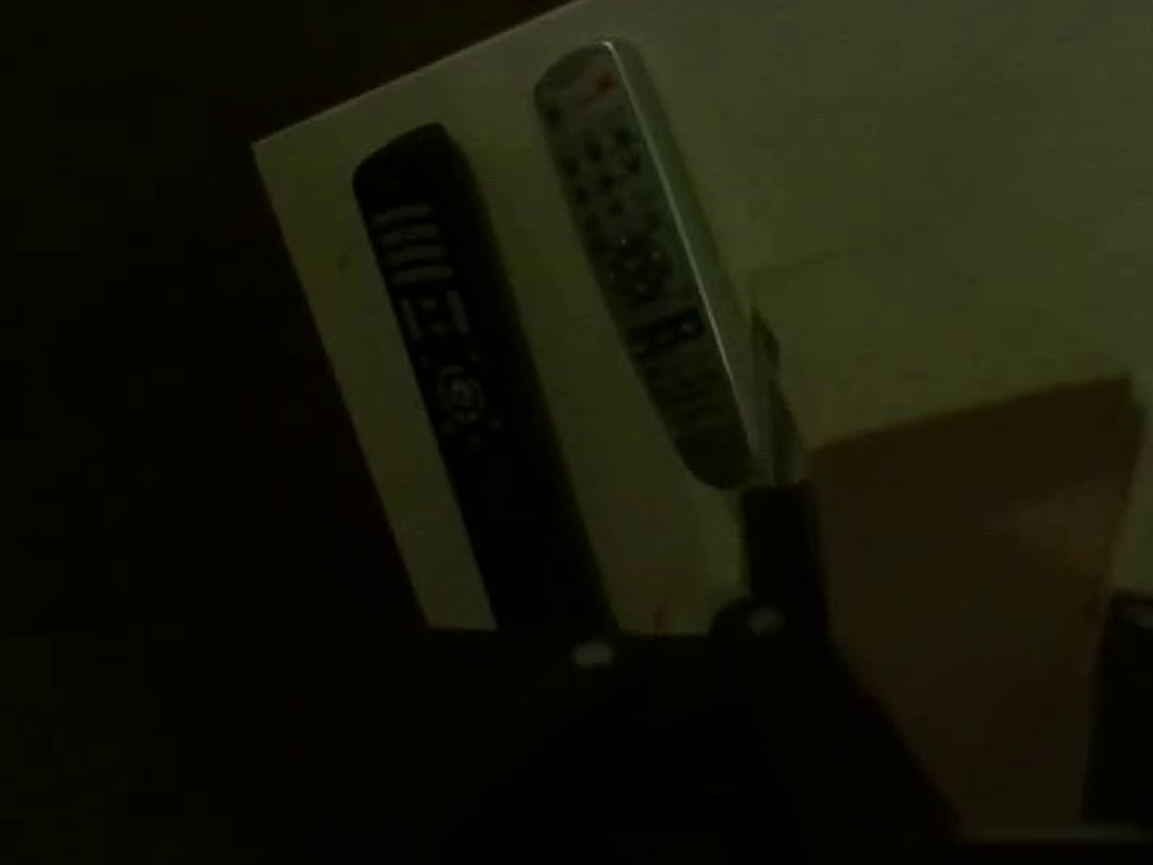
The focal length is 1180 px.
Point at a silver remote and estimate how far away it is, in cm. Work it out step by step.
Location: (636, 258)
Endpoints: (599, 293), (714, 246)
Size in the image = sqrt((714 - 599)**2 + (293 - 246)**2) = 124 px
Physical size ~ 4.8 cm
Depth = focal length * physical size / size in the image = 1180 * 4.8 / 124 = 45.7 cm
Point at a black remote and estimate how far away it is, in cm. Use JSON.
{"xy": [461, 371], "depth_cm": 49.9}
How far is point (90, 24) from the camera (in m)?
0.530
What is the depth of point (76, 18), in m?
0.525
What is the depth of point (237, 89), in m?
0.578
